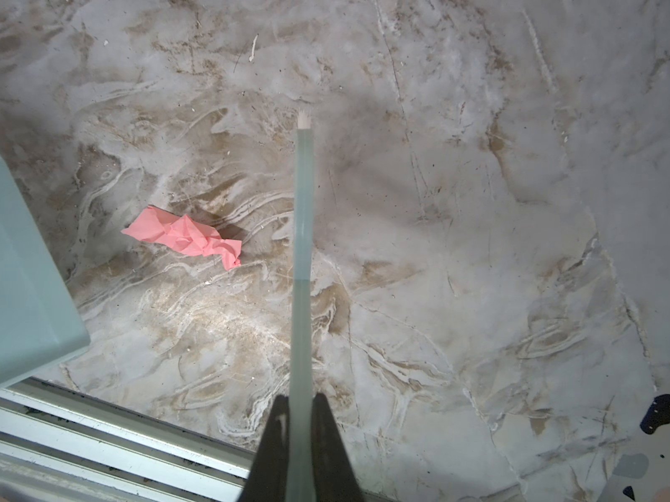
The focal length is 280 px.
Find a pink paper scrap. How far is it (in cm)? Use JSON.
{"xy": [157, 225], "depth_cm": 23.2}
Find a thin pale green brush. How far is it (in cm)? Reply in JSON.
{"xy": [299, 469], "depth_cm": 6.4}
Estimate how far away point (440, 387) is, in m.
0.27
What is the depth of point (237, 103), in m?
0.23
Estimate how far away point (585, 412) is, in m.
0.28
